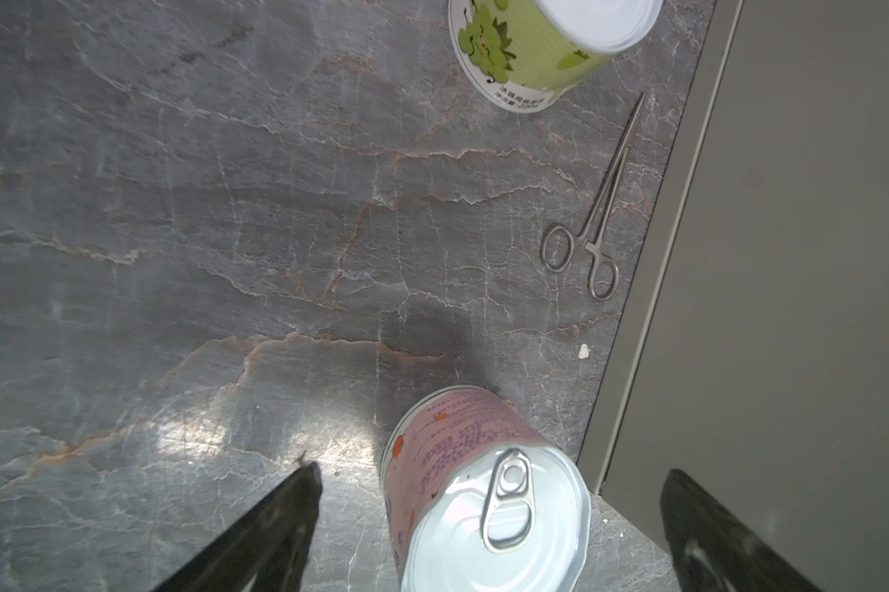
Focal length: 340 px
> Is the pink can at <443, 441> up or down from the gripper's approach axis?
down
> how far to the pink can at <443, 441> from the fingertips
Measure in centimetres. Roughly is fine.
around 4 cm
